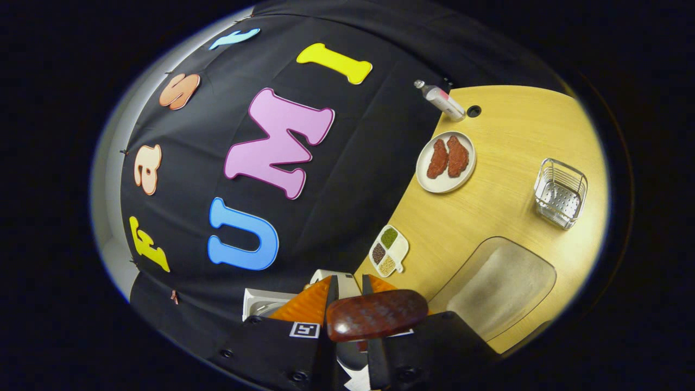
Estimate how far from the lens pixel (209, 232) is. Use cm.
53.4 cm

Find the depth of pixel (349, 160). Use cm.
59.9 cm

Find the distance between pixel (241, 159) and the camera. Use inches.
19.9 in

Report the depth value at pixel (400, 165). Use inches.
25.4 in

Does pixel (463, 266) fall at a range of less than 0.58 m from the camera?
Yes

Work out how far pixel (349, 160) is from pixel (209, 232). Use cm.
65.3 cm

